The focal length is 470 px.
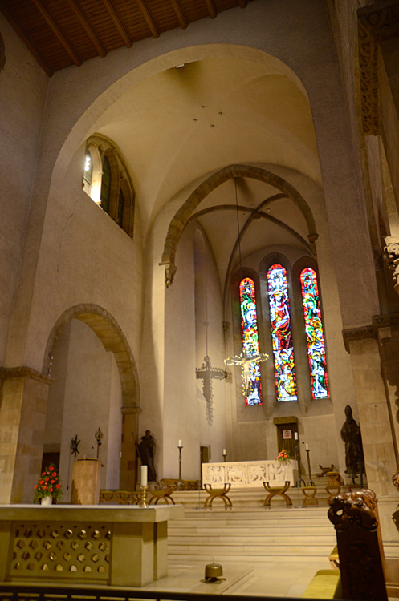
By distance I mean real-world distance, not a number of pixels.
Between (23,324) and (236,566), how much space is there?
5670 millimetres

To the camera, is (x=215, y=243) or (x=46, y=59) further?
(x=215, y=243)

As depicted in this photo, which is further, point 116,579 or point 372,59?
point 116,579

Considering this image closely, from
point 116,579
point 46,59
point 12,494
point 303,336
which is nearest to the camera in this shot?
point 116,579

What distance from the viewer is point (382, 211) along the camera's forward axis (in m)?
5.18

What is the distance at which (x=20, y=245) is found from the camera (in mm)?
9570

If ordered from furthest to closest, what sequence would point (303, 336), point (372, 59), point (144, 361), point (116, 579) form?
1. point (303, 336)
2. point (144, 361)
3. point (116, 579)
4. point (372, 59)

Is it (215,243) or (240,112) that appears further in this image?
(215,243)

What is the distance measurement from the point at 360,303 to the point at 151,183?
8666mm

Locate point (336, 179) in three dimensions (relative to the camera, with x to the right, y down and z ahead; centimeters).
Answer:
(232, -204, 801)

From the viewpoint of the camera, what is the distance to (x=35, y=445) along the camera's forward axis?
8625 mm

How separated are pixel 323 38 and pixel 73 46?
5696 millimetres

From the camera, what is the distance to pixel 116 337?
12516mm

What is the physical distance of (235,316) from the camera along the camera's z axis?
19625 millimetres

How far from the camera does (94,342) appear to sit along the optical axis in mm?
13633

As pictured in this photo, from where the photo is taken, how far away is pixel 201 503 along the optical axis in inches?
423

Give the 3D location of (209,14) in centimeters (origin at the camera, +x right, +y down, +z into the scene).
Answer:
(23, -623, 1032)

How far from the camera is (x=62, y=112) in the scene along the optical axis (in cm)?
1077

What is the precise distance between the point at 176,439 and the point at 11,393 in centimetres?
604

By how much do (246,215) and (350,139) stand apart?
985 cm

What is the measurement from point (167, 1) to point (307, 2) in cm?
297

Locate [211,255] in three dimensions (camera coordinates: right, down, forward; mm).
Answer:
(487, -1835, 19172)

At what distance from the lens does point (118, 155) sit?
1343cm
